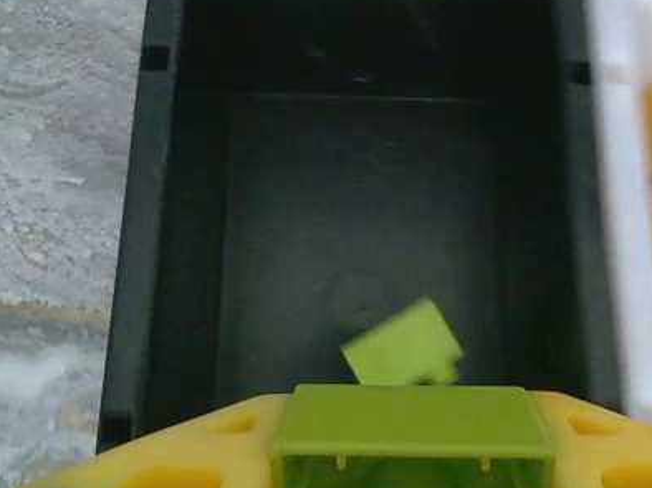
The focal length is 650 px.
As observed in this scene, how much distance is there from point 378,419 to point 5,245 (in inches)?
7.83

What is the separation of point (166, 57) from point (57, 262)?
0.104m

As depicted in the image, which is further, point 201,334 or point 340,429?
point 201,334

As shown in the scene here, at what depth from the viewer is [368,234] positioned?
0.236 m

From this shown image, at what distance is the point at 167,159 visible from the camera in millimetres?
164

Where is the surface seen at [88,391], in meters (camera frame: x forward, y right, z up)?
(0.231, -0.078, -0.049)

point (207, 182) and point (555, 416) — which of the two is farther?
point (207, 182)

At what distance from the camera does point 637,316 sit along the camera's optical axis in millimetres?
153

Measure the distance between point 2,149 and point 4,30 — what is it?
0.158ft

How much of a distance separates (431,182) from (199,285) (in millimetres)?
92

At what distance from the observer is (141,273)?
15.8 cm

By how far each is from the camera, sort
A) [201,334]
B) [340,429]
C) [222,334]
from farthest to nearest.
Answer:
[222,334] > [201,334] > [340,429]

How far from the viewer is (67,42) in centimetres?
25.4

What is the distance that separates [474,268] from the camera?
0.232 m

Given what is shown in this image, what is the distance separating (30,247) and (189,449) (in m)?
0.186

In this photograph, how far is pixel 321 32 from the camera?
0.197 meters

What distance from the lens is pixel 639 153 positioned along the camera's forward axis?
161 millimetres

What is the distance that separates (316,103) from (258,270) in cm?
6.6

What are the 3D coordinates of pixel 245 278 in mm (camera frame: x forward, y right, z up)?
(234, -27, -12)

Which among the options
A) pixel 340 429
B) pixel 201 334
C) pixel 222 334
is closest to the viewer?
pixel 340 429

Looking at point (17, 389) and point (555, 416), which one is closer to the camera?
point (555, 416)

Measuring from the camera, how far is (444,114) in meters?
0.243

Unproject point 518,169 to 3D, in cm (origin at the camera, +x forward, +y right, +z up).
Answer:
(20.8, 6.4, 2.4)
